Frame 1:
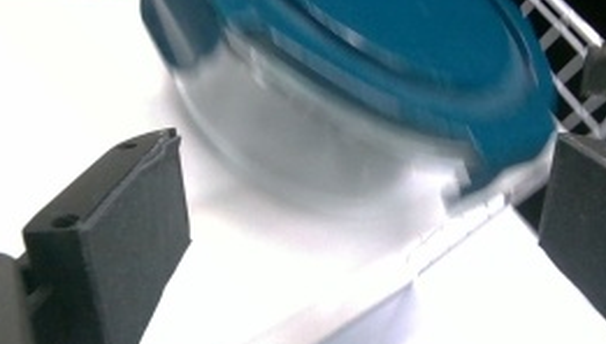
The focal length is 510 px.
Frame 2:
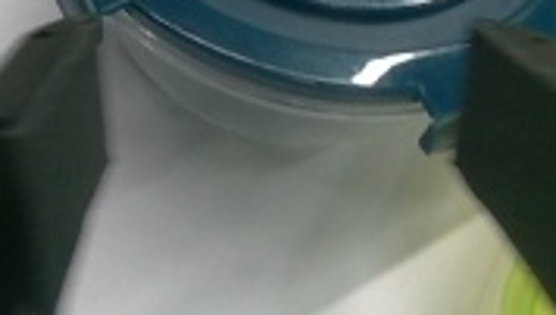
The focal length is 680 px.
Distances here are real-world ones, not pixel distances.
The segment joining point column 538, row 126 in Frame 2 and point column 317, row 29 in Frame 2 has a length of 0.066m.
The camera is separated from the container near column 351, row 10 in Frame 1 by 0.152m.
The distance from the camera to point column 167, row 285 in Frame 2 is 0.185m.
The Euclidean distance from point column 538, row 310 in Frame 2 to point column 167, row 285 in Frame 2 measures 0.092m.
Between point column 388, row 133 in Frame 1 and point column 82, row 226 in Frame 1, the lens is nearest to point column 82, row 226 in Frame 1.
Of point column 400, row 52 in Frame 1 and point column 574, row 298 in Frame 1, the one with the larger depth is point column 574, row 298 in Frame 1.
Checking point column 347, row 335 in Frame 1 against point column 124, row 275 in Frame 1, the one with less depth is point column 124, row 275 in Frame 1.
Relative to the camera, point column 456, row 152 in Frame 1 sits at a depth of 0.141m.
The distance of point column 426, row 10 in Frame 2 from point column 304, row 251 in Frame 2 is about 0.078m.
